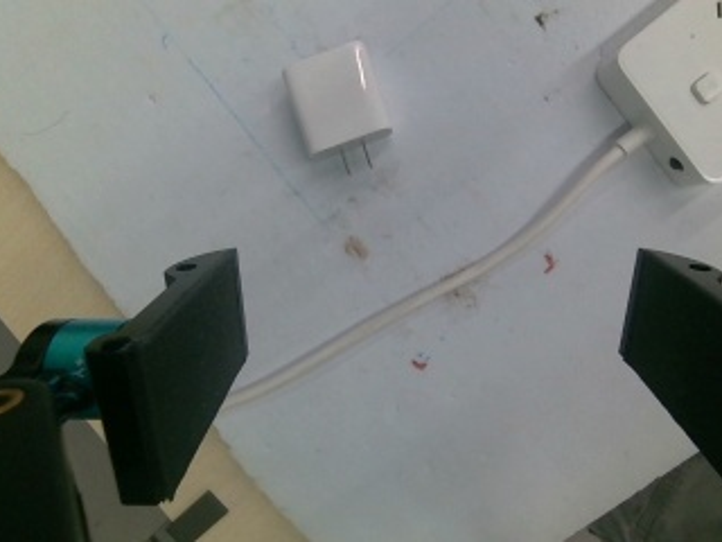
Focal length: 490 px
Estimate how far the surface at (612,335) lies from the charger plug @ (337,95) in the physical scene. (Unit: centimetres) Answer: 21.1
